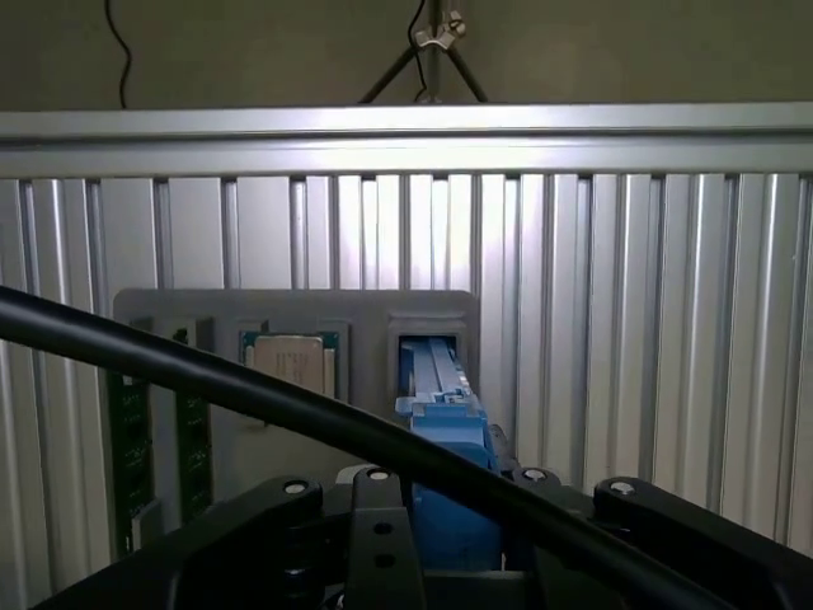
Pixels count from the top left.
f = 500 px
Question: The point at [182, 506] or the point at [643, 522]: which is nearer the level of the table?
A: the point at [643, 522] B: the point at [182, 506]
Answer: B

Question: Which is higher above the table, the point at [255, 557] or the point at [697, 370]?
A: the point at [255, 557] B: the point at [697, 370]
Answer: A

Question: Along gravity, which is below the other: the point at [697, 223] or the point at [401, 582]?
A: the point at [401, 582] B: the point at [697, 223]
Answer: B

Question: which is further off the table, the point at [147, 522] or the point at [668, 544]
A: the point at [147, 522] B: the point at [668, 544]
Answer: B

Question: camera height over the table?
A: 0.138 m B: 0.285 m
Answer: B

